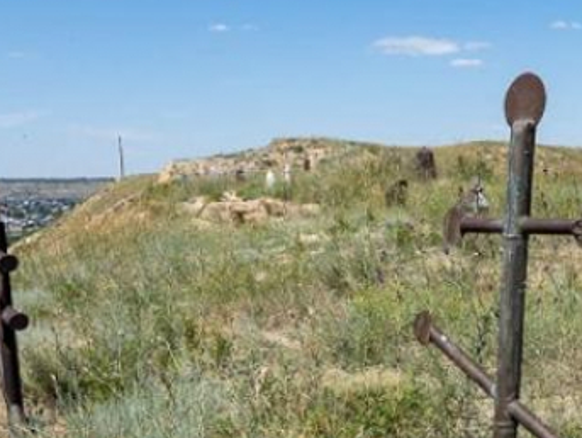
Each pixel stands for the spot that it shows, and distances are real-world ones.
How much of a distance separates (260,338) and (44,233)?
13.7m

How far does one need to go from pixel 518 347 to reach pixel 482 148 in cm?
1914

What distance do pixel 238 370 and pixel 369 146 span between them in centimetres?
1940

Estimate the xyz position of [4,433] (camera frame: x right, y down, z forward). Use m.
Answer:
(-1.54, 1.16, 4.38)

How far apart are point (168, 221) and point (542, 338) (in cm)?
884

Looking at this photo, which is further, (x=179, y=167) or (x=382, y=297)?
(x=179, y=167)

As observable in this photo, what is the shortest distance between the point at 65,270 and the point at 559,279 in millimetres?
4932

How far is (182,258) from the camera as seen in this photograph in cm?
820

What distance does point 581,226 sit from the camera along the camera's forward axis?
2.08 meters

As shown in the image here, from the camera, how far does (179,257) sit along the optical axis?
830 cm

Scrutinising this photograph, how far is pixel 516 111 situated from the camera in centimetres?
224

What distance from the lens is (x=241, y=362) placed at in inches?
184

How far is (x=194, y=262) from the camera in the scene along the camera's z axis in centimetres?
795

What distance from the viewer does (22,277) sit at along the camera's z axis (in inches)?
345

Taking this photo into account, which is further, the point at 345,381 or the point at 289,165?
the point at 289,165

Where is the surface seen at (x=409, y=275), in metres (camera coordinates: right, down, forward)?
(1.01, 0.49, 6.83)

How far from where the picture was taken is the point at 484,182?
1257 cm

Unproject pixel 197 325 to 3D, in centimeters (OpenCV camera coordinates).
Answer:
(-65, 76, 575)

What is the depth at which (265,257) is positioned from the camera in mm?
8261

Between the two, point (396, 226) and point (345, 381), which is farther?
point (396, 226)

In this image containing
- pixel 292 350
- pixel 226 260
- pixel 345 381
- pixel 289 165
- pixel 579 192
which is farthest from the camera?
pixel 289 165

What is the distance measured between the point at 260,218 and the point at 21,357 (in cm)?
652

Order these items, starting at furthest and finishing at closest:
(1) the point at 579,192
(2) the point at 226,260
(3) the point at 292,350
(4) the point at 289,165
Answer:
(4) the point at 289,165 → (1) the point at 579,192 → (2) the point at 226,260 → (3) the point at 292,350
